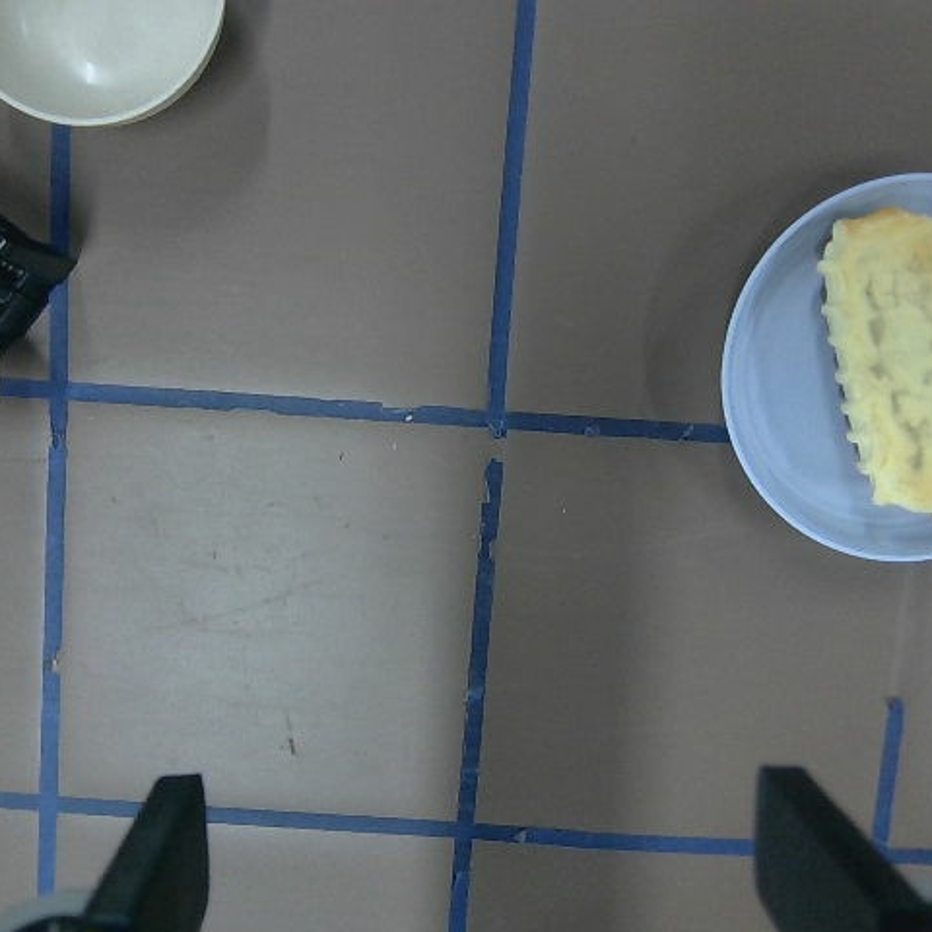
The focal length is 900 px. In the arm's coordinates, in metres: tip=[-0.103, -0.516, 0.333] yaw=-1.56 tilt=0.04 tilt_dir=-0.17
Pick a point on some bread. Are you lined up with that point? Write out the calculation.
Bread: at (905, 321)
Spot straight below the gripper: (426, 528)
Offset right in the picture ≈ 0.234 m
Offset up in the picture ≈ 0.104 m
Picture right, in the arm's axes = (cos(yaw), sin(yaw)) = (cos(-1.56), sin(-1.56)) = (0.011, -1.000)
Picture up, in the arm's axes = (-sin(yaw), cos(yaw)) = (1.000, 0.011)
Move = offset right * picture right + offset up * picture up = 0.234 * (0.011, -1.000) + 0.104 * (1.000, 0.011) = (0.107, -0.233) m
Goal = tip + move = (-0.103, -0.516) + (0.107, -0.233) = (0.004, -0.749) m
Length of the move = sqrt(0.107^2 + (-0.233)^2) = 0.256 m
Lined up (within 0.02 m)? 0.256 >= 0.02, so no
